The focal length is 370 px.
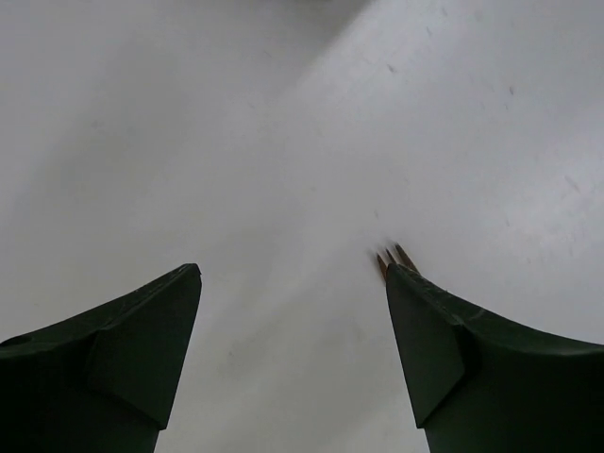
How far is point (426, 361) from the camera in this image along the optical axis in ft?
0.327

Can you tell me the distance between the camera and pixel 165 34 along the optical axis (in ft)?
0.789

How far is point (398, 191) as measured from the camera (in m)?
0.238

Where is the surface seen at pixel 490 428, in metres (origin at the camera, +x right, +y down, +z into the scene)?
(0.035, 0.037, 0.069)

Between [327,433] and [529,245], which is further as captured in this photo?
[327,433]

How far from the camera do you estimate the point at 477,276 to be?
0.790ft

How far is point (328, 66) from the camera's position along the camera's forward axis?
230 millimetres

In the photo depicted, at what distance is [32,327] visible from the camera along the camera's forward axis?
297 millimetres

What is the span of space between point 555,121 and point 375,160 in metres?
0.108

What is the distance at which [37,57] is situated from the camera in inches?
10.05

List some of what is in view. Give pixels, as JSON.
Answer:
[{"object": "tines", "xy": [393, 257]}]

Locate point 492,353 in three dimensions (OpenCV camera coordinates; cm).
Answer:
(3.3, 2.1, 6.4)

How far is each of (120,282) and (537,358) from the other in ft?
0.937

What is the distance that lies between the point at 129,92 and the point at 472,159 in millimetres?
231

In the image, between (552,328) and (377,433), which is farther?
(377,433)

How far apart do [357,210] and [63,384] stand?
0.198 meters

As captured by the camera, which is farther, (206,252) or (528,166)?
(206,252)

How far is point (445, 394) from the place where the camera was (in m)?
0.086
